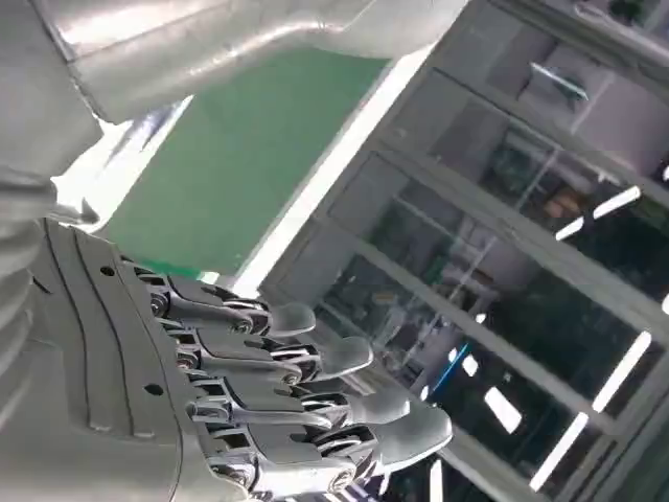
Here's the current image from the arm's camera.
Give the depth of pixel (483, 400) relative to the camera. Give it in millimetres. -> 2489 millimetres
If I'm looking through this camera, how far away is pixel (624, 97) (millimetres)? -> 2465 millimetres
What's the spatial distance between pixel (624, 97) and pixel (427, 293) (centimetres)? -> 156.4 centimetres
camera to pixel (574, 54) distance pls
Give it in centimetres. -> 255.2 centimetres
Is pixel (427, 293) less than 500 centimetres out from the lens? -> yes
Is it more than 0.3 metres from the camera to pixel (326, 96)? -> yes
